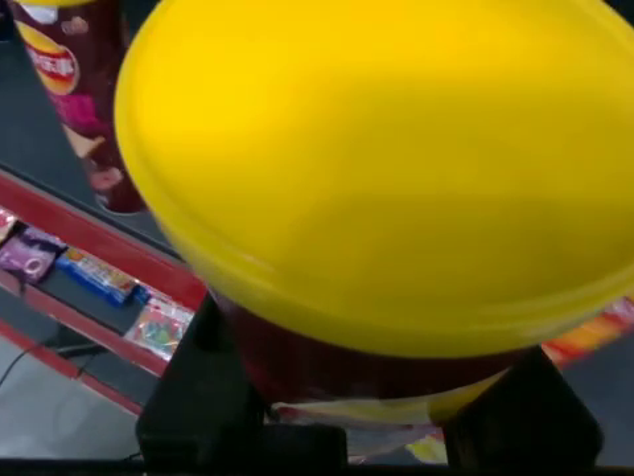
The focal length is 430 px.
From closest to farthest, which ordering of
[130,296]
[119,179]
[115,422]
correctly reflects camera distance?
[119,179] < [130,296] < [115,422]

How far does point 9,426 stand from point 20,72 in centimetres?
98.5

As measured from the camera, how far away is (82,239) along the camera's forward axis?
0.41 m

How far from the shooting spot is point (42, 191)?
1.345ft

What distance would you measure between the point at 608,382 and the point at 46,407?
4.120ft

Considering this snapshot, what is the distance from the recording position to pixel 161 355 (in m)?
0.74

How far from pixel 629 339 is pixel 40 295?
2.908 ft

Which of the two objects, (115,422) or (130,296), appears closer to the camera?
(130,296)

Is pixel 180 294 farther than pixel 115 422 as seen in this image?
No

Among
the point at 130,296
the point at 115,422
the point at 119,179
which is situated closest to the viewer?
the point at 119,179

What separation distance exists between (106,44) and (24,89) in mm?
313

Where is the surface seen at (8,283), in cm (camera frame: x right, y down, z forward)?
(-59.1, 8.8, 80.6)

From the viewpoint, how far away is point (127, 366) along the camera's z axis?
1104 millimetres

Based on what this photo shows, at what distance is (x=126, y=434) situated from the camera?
43.57 inches

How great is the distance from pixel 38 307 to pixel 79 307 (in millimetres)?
108

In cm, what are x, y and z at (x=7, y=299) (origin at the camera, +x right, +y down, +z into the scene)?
(-84.4, 16.8, 114.6)

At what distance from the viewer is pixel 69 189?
41.5cm

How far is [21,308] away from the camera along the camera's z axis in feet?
3.74

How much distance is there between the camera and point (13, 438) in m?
1.07

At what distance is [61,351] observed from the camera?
1082 millimetres

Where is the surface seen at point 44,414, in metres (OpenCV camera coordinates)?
(-0.713, 0.461, 1.102)

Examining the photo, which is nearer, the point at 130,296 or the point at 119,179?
the point at 119,179

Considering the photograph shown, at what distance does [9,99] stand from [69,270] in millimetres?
401
